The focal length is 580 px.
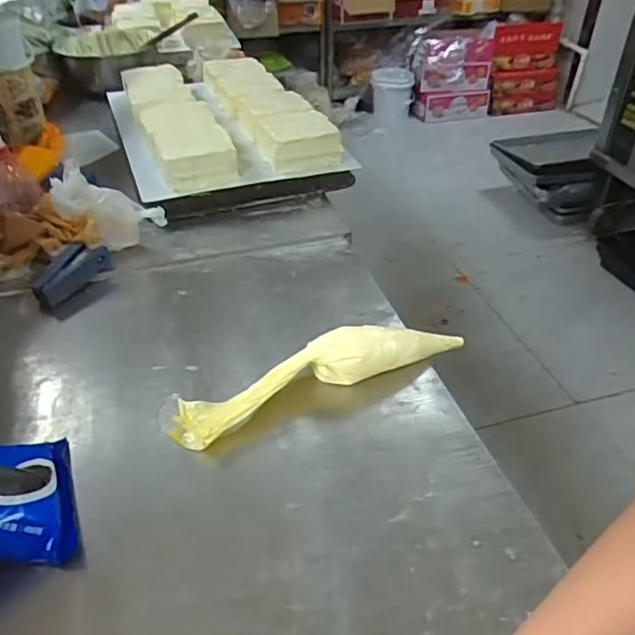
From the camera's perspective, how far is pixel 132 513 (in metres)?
0.56

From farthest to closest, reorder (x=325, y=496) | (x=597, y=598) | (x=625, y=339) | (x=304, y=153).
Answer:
1. (x=625, y=339)
2. (x=304, y=153)
3. (x=325, y=496)
4. (x=597, y=598)

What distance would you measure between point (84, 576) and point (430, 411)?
1.273ft

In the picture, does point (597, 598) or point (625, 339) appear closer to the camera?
point (597, 598)

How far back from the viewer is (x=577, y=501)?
1.46 metres

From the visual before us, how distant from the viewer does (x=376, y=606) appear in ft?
1.61

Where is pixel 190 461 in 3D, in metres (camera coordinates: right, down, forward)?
(-0.132, 0.150, 0.606)

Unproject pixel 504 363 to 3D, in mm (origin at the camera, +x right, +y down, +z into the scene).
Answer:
(617, 153, 1923)

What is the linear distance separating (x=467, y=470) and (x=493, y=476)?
0.03 metres

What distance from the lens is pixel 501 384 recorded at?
1838 mm

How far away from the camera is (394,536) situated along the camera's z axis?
0.54m

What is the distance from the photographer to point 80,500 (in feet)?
1.89

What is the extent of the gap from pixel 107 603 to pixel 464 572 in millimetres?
311

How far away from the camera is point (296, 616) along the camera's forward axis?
1.592 feet

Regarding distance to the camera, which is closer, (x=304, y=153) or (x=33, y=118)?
(x=304, y=153)

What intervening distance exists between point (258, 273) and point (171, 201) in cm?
21.5

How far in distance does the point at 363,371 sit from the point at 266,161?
1.814 ft

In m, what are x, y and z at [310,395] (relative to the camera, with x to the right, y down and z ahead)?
(-0.008, 0.094, 0.708)

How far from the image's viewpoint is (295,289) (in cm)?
87.2

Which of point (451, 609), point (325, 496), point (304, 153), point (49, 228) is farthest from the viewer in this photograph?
point (304, 153)

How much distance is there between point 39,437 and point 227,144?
1.981 ft

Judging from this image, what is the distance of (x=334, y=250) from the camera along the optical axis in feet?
3.17

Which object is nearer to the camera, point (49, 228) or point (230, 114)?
point (49, 228)
